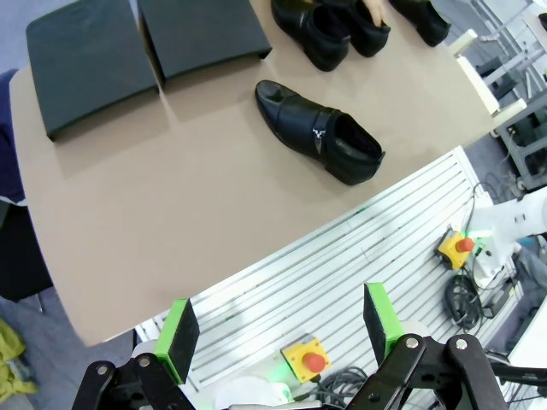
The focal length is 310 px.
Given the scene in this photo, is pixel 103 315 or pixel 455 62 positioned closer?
pixel 103 315

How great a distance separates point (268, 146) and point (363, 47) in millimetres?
367

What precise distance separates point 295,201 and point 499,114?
1.162m

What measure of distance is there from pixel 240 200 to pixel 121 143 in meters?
0.239

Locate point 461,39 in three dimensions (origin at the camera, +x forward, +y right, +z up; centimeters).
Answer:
(103.4, 80.7, 74.3)

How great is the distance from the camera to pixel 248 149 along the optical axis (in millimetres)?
557

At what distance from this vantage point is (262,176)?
0.553 meters

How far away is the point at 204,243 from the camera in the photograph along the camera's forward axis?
0.503 m

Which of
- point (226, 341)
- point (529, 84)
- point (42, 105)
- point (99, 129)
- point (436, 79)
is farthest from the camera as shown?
point (529, 84)

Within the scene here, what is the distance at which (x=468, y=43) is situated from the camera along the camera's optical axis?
3.396 feet

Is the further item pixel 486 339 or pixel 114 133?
pixel 486 339

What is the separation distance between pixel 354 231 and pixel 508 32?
390.4cm

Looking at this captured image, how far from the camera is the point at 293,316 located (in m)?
0.649

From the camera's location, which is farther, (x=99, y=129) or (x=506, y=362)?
(x=506, y=362)

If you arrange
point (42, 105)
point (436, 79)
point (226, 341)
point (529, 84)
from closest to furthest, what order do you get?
1. point (42, 105)
2. point (226, 341)
3. point (436, 79)
4. point (529, 84)

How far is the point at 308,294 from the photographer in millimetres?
668

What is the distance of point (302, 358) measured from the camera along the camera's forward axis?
22.56 inches

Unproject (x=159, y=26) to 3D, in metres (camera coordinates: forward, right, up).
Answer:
(0.472, -0.212, 0.336)

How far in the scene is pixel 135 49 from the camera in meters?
0.456

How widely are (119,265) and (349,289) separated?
49.5 cm

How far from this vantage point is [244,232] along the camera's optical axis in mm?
523

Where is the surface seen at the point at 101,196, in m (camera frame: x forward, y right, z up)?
(0.474, -0.297, 0.025)

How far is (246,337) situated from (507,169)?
8.146ft
